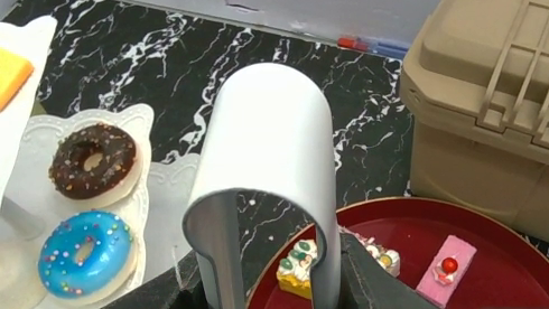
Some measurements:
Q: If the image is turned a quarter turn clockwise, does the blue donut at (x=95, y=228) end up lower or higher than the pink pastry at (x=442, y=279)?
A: higher
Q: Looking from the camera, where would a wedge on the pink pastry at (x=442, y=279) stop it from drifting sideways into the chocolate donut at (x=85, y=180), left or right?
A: left
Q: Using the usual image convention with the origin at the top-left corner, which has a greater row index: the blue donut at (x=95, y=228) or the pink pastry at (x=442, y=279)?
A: the pink pastry
